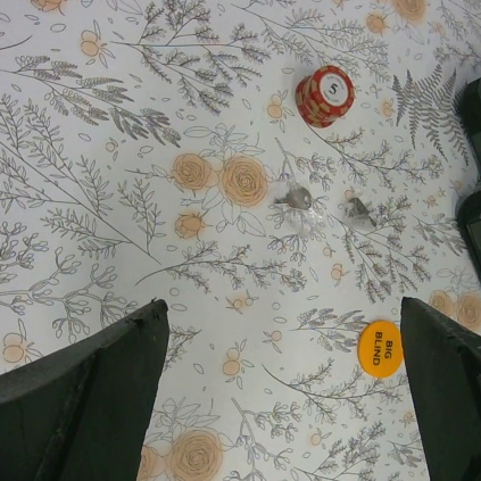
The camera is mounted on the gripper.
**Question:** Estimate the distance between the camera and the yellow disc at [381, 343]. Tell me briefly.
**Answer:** Maybe 38.3 cm.

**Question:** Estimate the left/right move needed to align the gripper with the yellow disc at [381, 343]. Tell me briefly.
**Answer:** Best guess: 8.2 cm right.

